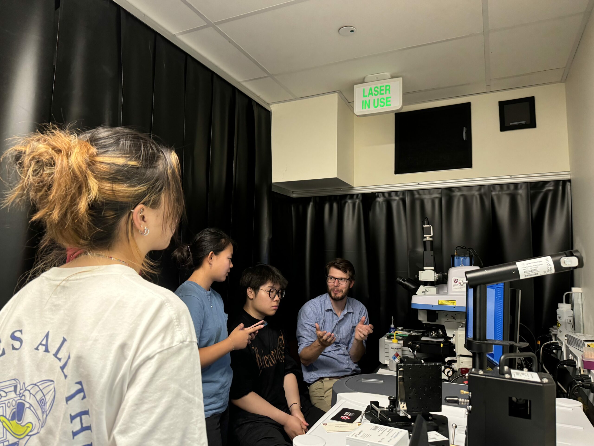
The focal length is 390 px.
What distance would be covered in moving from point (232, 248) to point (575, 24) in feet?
7.42

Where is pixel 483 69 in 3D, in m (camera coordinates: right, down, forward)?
(1.28, -1.05, 2.69)

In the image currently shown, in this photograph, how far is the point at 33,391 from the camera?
0.66 metres

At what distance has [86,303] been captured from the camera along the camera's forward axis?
651 mm

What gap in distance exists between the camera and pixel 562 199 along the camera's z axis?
9.24 feet

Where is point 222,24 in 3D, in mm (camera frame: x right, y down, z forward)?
(-417, -1112, 2209)

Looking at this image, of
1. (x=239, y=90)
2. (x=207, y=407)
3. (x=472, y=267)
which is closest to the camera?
(x=207, y=407)

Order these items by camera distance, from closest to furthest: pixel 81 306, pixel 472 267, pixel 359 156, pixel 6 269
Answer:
pixel 81 306, pixel 6 269, pixel 472 267, pixel 359 156

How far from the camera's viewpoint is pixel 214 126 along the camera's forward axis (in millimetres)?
2604

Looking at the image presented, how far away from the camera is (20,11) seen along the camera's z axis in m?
1.49

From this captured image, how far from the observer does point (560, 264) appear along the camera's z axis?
0.92 meters

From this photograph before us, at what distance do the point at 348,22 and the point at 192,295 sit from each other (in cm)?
167

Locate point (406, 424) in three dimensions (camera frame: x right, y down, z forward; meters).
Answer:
(0.35, 0.64, 1.25)

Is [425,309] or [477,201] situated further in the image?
[477,201]

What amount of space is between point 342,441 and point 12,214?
4.58ft

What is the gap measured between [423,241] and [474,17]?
1402mm

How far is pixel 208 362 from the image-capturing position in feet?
5.73

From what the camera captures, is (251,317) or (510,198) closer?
(251,317)

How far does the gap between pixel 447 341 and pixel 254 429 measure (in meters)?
1.19

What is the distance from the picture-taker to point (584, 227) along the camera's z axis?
2348mm

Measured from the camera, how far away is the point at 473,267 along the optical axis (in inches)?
92.7

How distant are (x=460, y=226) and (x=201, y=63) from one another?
224 cm
